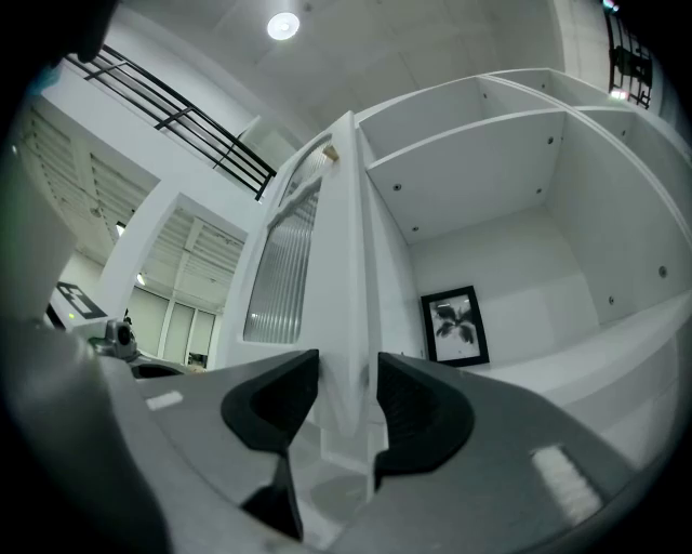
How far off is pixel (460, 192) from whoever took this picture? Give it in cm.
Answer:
25.7cm
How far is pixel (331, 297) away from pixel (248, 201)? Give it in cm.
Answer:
190.0cm
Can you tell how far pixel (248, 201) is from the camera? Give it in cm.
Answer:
149.1cm
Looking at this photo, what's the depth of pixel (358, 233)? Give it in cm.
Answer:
13.2cm
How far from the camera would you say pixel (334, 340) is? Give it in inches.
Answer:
4.2in
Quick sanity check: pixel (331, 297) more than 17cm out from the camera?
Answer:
No
